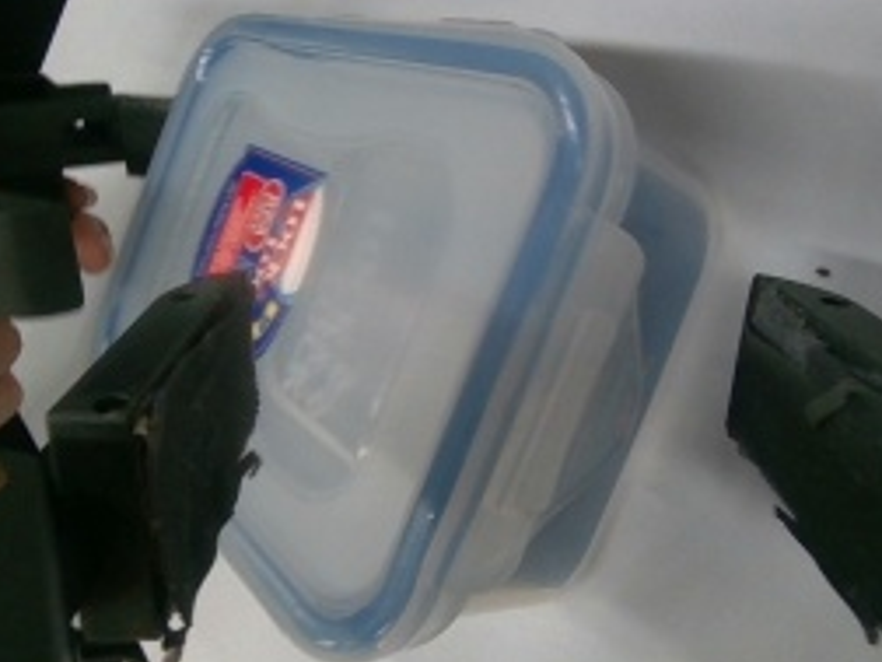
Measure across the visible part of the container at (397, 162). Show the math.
Actual span ≈ 9.9 cm
Opposite edges: (372, 22), (372, 656)
Apparent span = 656 − 22 = 634 px
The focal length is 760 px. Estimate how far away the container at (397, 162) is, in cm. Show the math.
Depth = focal length × actual span / apparent span = 760 × 9.9 / 634 = 11.9 cm
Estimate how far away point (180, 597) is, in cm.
7.4
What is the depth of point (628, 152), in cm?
9.7
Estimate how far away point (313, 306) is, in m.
0.123
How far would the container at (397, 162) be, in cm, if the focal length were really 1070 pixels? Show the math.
Depth = focal length × actual span / apparent span = 1070 × 9.9 / 634 = 16.7 cm
